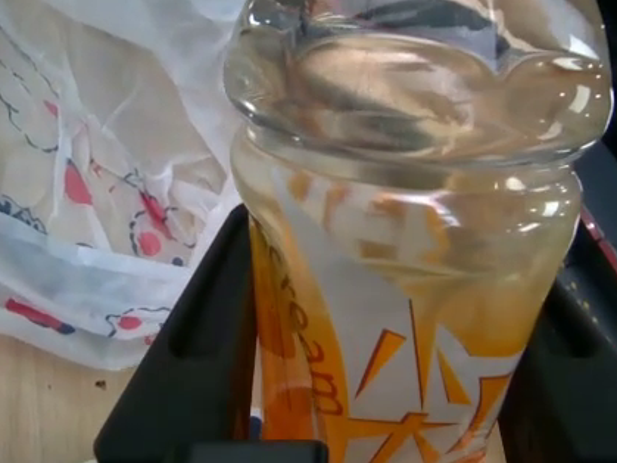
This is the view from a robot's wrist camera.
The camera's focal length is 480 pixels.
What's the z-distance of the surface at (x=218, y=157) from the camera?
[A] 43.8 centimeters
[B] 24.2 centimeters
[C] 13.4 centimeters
A
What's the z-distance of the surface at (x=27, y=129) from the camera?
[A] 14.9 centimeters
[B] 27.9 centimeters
B
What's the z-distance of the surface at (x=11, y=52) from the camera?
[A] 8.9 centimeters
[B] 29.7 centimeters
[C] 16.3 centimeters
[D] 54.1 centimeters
B
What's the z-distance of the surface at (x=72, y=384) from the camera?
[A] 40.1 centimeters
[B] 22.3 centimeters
B
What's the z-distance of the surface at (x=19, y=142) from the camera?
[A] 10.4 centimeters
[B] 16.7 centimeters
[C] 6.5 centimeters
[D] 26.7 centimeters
D
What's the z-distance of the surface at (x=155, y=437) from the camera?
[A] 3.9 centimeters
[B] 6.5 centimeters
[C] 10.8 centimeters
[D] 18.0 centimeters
B
